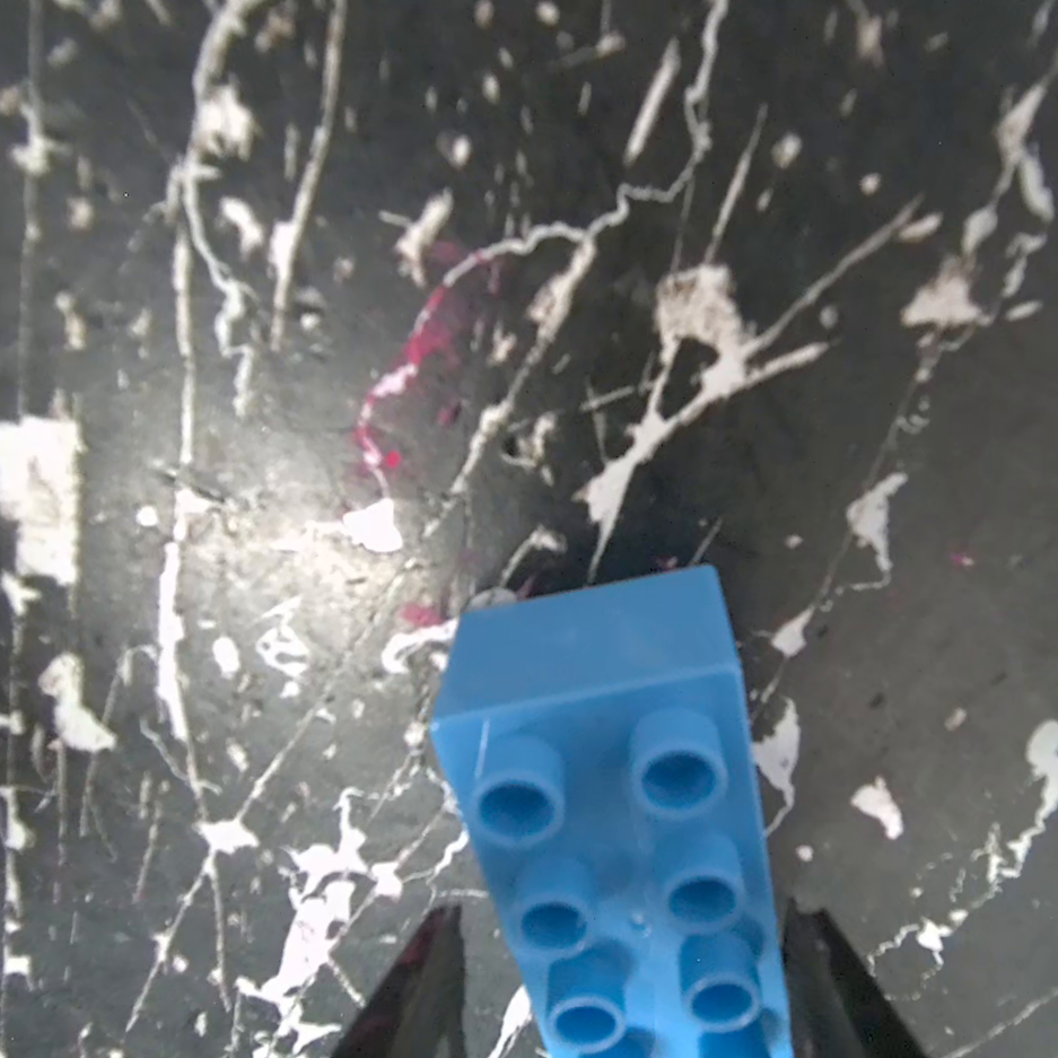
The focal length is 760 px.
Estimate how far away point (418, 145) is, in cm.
7.2
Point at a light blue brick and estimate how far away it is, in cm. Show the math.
Position in the image: (592, 743)
Opposite edges: (489, 887), (763, 832)
Size in pixels = √((763 - 489)² + (887 - 832)²) = 279 px
Actual size ≈ 2.8 cm
Distance from the camera = focal length · actual size / size in pixels = 760 · 2.8 / 279 = 7.6 cm
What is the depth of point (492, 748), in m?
0.07
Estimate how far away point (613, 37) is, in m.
0.07
